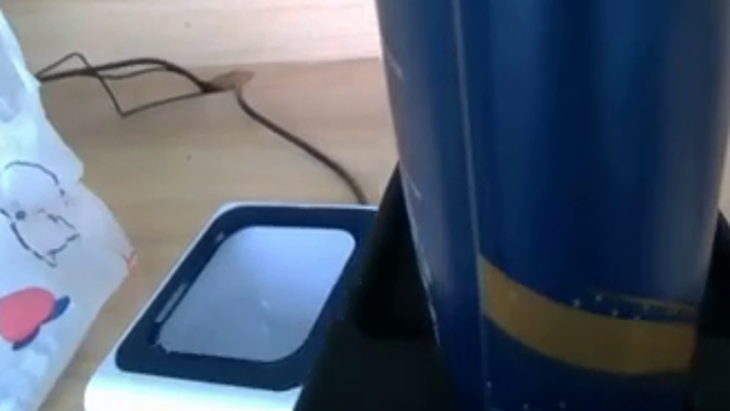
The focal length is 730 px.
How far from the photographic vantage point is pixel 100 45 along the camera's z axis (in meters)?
0.743

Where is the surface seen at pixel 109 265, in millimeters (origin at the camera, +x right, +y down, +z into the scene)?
(-130, 30, 407)

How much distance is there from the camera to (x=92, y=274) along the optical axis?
15.49 inches

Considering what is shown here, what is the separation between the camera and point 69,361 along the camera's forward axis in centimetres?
38.0

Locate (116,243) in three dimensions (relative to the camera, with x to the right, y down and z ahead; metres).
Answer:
(-0.133, 0.020, 0.428)

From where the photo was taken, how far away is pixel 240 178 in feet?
1.652

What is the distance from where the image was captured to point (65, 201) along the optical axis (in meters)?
0.411

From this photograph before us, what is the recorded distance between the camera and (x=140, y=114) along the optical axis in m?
0.650

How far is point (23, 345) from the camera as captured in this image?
36.4 centimetres

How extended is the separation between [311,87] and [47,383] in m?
0.304

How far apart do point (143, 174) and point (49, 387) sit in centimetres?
21.6

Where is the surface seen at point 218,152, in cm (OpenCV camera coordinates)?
(-10.3, -3.9, 54.8)

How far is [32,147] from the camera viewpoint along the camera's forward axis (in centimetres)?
40.7

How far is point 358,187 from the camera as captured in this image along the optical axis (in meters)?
0.452
